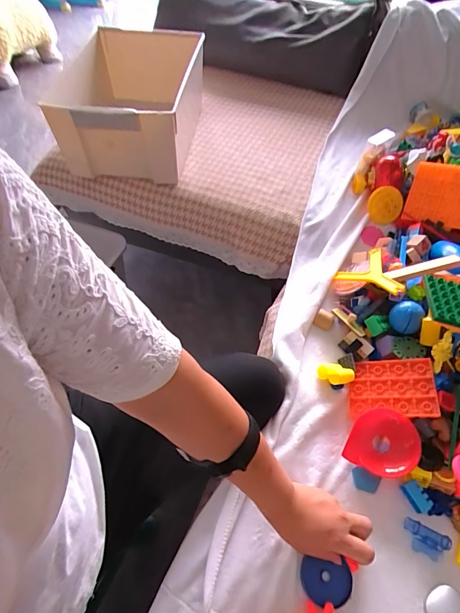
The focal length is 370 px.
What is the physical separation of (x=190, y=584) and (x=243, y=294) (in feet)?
2.778

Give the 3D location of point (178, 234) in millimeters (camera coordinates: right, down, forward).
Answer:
(-127, -178, 906)

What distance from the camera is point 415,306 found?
0.612m

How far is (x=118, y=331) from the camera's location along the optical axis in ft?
0.892

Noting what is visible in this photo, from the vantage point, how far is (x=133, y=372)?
0.939ft

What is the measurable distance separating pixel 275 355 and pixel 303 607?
333 mm

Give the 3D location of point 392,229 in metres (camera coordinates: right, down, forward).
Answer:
(0.363, -0.171, 0.817)

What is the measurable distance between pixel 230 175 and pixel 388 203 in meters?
0.369

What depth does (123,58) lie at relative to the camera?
3.295 ft

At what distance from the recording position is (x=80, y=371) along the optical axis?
0.264 meters

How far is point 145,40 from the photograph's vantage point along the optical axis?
0.970 metres

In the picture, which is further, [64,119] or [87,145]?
[87,145]

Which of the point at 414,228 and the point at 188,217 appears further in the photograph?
the point at 188,217

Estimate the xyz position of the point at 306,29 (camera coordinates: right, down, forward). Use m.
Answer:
(0.215, -0.780, 1.033)

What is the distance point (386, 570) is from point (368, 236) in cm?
59.5

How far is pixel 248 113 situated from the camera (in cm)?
106.4

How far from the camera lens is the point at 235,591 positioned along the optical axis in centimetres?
45.2

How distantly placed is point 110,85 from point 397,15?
0.835m

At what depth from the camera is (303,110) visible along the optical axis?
43.00 inches

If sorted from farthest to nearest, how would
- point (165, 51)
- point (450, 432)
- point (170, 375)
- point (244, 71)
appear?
point (244, 71), point (165, 51), point (450, 432), point (170, 375)

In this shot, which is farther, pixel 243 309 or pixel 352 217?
pixel 243 309

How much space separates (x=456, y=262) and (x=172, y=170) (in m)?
0.614

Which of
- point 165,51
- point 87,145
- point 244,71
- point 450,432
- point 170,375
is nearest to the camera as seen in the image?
point 170,375
